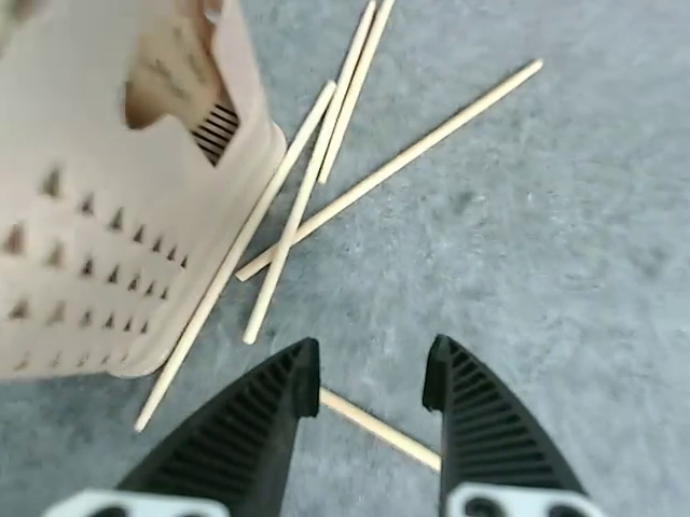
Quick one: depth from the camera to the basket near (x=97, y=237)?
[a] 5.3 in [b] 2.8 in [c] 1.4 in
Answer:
a
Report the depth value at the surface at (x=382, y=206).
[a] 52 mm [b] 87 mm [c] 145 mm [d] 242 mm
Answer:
d
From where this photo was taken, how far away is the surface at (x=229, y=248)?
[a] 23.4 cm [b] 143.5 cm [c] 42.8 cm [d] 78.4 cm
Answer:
a
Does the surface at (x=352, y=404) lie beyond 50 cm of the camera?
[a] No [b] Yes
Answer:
a
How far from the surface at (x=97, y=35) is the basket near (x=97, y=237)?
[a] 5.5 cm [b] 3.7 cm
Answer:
a
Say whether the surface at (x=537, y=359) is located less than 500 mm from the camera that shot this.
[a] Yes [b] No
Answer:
a
